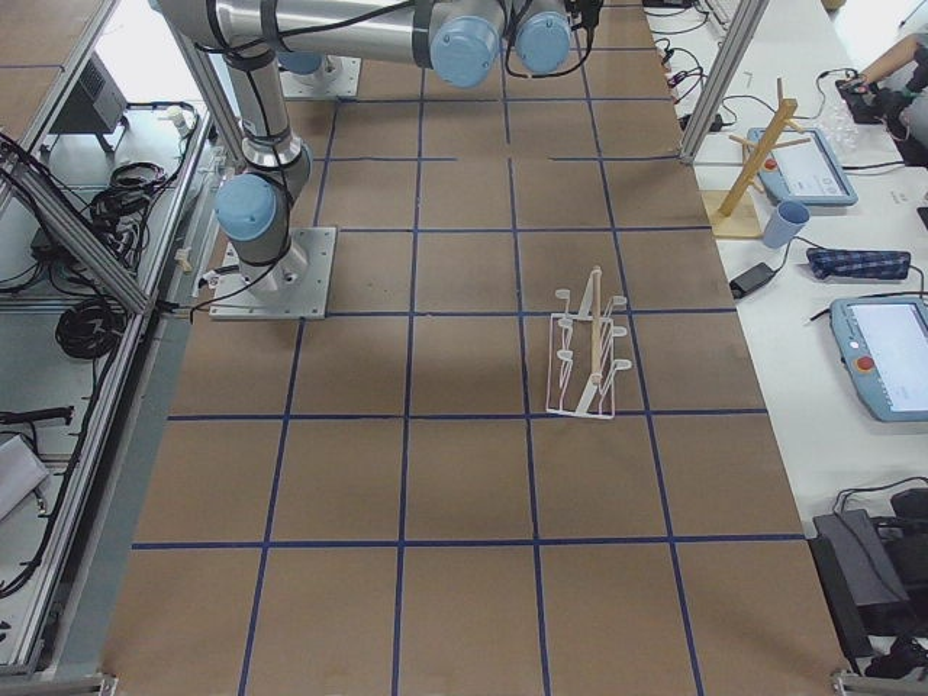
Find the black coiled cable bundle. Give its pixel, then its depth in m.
(86, 329), 1.988 m
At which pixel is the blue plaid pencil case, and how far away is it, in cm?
(825, 263), 130.2 cm
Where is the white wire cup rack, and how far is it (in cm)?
(579, 370), 110.5 cm
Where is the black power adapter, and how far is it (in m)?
(761, 273), 1.301 m
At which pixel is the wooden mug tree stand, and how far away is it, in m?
(737, 209), 1.395 m
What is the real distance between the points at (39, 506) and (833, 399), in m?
2.162
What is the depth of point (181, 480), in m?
1.003
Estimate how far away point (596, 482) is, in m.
0.998
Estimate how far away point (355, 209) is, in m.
1.332
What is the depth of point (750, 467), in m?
1.004
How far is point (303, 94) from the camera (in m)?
1.542
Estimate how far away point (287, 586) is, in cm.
91.2
